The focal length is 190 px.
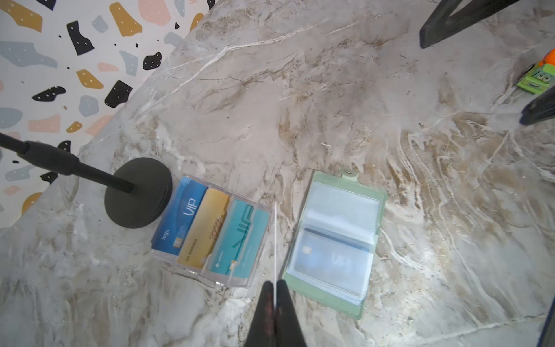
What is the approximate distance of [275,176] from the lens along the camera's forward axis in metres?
0.309

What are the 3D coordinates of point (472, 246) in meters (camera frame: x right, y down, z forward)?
(0.250, 0.075, 0.245)

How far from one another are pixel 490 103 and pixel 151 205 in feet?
1.772

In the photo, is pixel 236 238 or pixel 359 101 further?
pixel 359 101

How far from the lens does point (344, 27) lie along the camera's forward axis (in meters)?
0.376

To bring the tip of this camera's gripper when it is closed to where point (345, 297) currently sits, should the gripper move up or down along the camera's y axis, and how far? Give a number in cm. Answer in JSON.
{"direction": "down", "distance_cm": 8.2}

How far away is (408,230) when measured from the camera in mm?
260

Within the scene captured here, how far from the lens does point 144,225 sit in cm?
31.3

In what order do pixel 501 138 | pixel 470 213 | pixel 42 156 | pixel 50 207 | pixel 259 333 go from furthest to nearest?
pixel 50 207 > pixel 501 138 > pixel 470 213 > pixel 42 156 > pixel 259 333

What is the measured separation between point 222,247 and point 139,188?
0.185 meters

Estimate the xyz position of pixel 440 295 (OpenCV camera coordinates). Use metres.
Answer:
(0.201, 0.127, 0.235)

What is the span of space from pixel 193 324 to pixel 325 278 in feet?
0.614

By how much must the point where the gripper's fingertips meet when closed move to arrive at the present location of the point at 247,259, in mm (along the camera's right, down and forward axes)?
(-35, 46, 168)

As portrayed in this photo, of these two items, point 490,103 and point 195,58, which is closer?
point 490,103

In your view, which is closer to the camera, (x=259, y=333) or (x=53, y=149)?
(x=259, y=333)

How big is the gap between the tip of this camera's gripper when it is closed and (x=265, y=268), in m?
0.189

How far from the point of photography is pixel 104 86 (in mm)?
385

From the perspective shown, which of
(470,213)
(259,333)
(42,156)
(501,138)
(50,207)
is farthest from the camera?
(50,207)

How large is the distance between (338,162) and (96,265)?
40.9cm

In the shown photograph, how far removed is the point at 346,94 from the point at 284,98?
10.6cm

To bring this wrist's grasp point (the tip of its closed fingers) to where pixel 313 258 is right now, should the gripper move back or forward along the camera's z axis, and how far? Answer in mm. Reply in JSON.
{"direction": "forward", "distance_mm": 160}

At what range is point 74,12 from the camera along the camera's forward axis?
1.020ft

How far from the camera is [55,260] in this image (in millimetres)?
323

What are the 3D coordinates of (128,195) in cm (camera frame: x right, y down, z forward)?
(-23.5, 2.0, 31.6)

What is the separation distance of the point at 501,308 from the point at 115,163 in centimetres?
59.6

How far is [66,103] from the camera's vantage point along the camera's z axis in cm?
35.2

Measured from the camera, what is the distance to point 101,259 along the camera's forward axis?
311 millimetres
